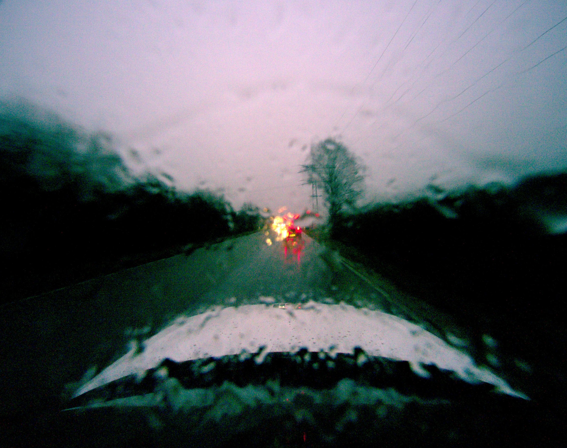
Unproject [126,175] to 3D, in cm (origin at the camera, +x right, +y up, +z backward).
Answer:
(-1145, 334, -1510)

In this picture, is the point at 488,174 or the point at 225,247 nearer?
the point at 488,174

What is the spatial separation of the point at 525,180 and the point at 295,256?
14324mm

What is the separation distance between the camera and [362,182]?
81.1 ft

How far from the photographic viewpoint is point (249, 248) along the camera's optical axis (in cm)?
1259

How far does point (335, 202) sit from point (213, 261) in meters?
20.0

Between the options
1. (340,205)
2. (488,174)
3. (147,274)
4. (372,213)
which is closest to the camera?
(488,174)

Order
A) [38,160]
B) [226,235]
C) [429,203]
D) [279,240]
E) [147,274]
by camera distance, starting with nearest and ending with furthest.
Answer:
[147,274], [429,203], [38,160], [279,240], [226,235]

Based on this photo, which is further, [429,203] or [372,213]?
[372,213]

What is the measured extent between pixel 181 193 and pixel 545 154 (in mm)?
24303

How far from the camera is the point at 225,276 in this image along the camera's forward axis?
6.43 m

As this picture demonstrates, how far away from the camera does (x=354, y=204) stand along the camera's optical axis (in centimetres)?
2364

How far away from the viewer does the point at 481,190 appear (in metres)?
5.38

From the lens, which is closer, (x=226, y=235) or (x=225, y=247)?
(x=225, y=247)

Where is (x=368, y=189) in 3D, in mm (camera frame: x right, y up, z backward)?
(9218, 3691, -24189)

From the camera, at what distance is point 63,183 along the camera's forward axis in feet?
33.2

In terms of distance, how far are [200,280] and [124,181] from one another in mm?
12233

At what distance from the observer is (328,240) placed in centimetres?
1695

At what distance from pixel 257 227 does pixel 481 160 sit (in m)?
40.8

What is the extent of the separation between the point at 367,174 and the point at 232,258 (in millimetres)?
19588

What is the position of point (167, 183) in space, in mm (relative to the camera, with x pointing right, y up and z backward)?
(-10743, 3459, -19055)

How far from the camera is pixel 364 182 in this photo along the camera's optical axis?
24.5 m

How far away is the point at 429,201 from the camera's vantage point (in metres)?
7.50
